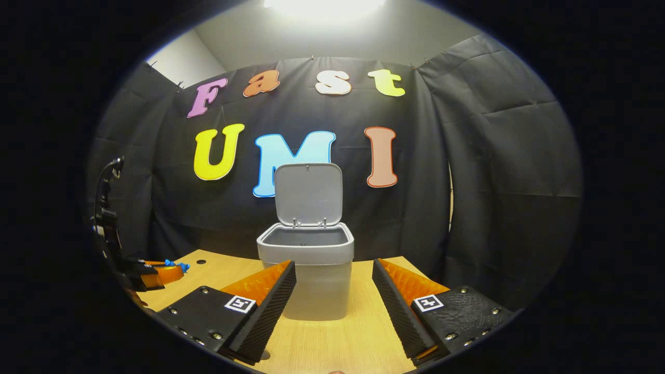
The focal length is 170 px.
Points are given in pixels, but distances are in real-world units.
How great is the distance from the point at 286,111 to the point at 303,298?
0.788 m

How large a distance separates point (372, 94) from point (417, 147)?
14.89 inches

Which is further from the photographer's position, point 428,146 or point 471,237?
point 428,146

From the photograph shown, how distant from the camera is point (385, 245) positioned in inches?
29.12

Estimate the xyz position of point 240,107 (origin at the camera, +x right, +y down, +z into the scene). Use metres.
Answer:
(-0.476, -0.483, 0.635)

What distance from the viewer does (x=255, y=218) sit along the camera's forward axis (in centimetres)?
65.0

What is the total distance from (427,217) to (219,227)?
3.299 feet

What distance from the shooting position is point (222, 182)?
0.629 m

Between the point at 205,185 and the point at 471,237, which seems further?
the point at 205,185

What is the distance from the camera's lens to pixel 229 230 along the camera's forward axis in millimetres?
653

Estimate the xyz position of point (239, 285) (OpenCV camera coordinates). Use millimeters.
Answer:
(-67, 75, 84)

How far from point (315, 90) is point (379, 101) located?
0.319m

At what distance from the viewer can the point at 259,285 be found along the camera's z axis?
0.091m

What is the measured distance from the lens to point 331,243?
1.521 ft

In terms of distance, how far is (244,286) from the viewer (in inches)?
3.32

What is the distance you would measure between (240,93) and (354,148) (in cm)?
71.7

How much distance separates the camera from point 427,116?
65.4 cm

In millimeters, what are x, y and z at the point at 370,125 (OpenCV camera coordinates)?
(156, -332, 671)

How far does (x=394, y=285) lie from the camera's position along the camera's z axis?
9.1 cm

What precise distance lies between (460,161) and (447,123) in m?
0.221
